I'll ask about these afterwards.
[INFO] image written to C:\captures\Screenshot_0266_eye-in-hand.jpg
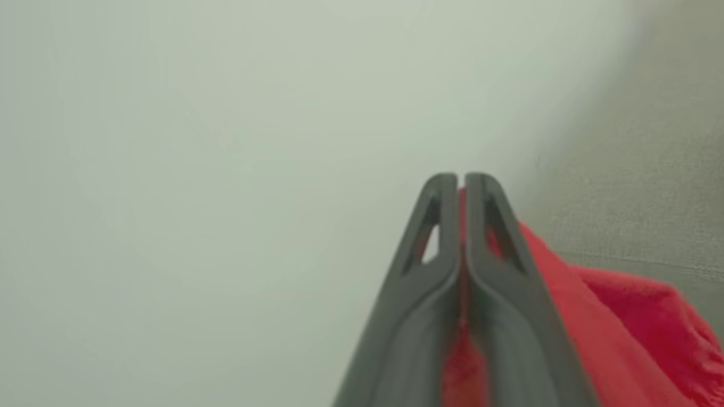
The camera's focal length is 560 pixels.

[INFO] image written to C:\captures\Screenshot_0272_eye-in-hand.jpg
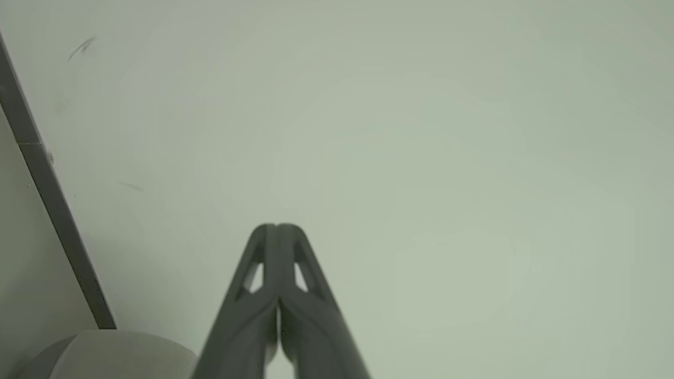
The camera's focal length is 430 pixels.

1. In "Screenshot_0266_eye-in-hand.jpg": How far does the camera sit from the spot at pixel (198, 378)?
Estimated at 79.5 cm.
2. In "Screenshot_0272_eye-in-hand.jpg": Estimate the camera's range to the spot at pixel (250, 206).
Roughly 88.1 cm.
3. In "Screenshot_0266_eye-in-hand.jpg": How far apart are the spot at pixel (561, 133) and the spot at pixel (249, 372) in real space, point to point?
Close to 77.6 cm.
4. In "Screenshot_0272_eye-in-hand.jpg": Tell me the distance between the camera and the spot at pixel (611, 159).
87.8 cm, roughly.
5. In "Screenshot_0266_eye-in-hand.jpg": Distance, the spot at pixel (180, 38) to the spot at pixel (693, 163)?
Around 65.4 cm.
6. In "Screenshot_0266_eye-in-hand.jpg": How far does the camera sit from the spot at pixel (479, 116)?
Approximately 103.0 cm.
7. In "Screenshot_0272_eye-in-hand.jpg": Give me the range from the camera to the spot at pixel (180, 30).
Maybe 70.2 cm.
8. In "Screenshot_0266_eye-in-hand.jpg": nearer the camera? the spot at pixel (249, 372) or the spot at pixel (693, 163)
The spot at pixel (693, 163) is the nearer one.
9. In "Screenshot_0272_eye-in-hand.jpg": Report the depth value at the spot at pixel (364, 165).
About 85.2 cm from the camera.
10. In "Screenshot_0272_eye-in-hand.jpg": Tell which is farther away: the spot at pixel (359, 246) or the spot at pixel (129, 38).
My answer is the spot at pixel (359, 246).
